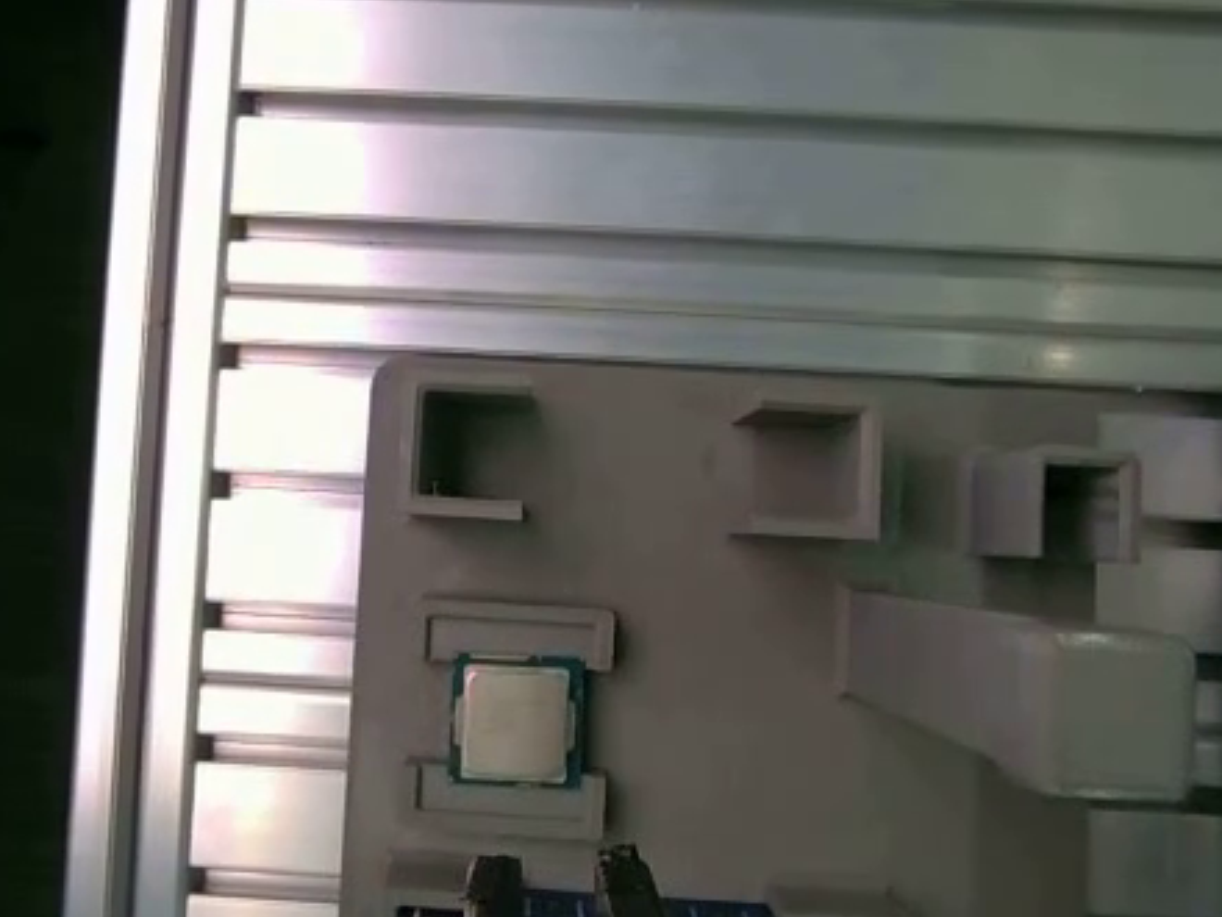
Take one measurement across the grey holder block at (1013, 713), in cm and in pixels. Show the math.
Actual span: about 2.8 cm
Edges: (1005, 774), (1028, 618)
Span in the image = sqrt((1028 - 1005)^2 + (774 - 618)^2) = 158 px
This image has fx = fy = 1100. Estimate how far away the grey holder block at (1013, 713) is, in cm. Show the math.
Distance = focal length * actual span / span in the image = 1100 * 2.8 / 158 = 19.5 cm
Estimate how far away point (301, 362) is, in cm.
34.3
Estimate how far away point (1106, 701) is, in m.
0.185
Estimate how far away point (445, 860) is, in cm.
32.0
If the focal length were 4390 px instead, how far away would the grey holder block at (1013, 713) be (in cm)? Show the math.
Distance = focal length * actual span / span in the image = 4390 * 2.8 / 158 = 77.8 cm
